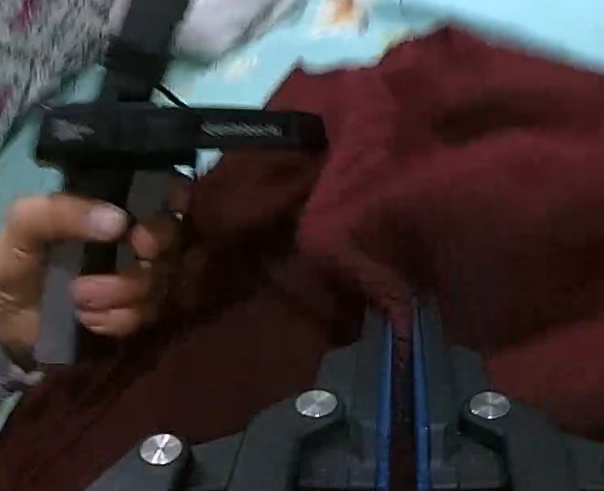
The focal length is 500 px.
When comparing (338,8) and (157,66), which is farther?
(338,8)

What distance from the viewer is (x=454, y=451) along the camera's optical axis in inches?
2.92

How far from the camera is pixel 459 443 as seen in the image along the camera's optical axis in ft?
0.248

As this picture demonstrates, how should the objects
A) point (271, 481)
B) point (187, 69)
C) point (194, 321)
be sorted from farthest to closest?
1. point (187, 69)
2. point (194, 321)
3. point (271, 481)

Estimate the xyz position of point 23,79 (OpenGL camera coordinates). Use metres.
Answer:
(-0.389, 0.203, -0.573)

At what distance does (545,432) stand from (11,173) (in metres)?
0.666

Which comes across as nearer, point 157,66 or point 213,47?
point 157,66

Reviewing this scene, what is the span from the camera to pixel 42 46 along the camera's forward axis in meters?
0.574

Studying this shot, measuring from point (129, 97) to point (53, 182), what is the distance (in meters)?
0.384

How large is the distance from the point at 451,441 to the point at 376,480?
1.5 centimetres

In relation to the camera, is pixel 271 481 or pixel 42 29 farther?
pixel 42 29

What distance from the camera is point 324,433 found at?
0.260 feet

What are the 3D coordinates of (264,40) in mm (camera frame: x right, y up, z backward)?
(-46, 215, -498)

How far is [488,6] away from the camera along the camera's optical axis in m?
0.344

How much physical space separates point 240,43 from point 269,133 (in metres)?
0.361

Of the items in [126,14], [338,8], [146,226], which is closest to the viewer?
[126,14]

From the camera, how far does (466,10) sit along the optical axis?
1.163 feet

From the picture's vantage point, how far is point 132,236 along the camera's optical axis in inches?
9.05

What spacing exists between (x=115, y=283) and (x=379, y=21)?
336 mm

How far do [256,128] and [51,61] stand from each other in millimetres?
545

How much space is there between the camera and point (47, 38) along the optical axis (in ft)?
1.880

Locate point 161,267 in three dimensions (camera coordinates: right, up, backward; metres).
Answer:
(-0.071, -0.012, -0.244)

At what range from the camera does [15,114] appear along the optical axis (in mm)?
589
